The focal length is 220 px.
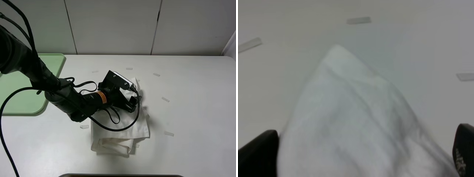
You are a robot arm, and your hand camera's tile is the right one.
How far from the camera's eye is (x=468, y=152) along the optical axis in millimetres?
109

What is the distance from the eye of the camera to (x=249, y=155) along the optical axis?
9.6 cm

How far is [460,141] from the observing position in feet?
0.384

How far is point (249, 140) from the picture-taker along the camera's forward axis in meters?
0.154

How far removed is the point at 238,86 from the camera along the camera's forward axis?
0.601 ft

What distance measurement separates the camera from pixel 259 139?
108 mm

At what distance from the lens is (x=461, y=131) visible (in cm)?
11.6
